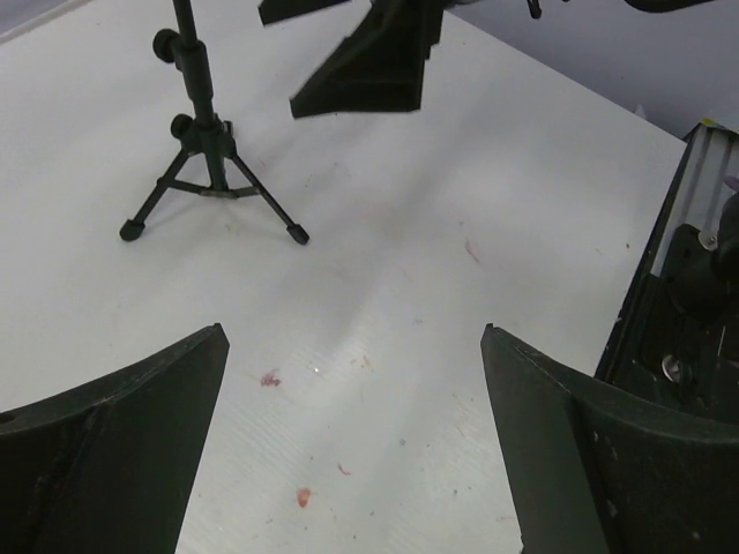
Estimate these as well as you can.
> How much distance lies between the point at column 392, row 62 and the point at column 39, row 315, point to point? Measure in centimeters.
33.7 centimeters
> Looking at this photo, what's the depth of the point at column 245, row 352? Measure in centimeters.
37.6 centimeters
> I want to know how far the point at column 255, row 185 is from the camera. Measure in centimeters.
38.8 centimeters
